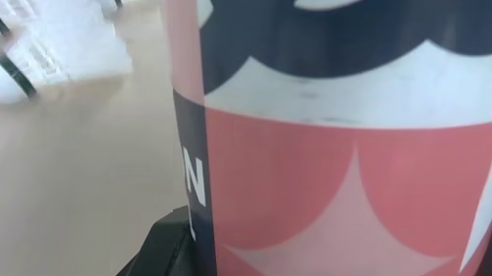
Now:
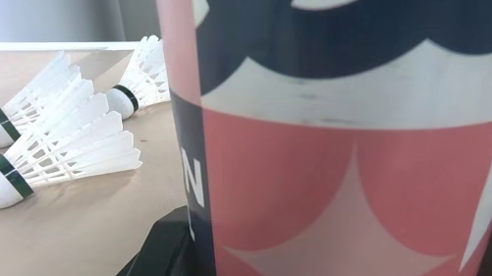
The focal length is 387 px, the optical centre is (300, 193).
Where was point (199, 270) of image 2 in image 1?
on the gripper
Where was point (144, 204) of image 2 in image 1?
[136, 106]
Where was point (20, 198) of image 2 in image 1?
[25, 93]
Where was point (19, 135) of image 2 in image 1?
[9, 27]
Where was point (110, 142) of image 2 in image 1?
[102, 47]
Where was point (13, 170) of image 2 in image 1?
[16, 67]
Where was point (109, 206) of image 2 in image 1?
[105, 106]
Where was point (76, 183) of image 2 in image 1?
[72, 81]
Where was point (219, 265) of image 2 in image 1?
on the gripper
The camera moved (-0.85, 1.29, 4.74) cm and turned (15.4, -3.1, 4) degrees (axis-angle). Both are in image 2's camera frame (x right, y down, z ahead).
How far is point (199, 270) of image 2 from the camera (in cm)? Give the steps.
Same point in image 1: it moves with the camera, so can't triangulate
Estimated depth ≈ 6.8 cm
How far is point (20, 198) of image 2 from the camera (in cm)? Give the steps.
Same point in image 1: (25, 93)
Lens distortion: too large to triangulate
Estimated depth ≈ 20.6 cm
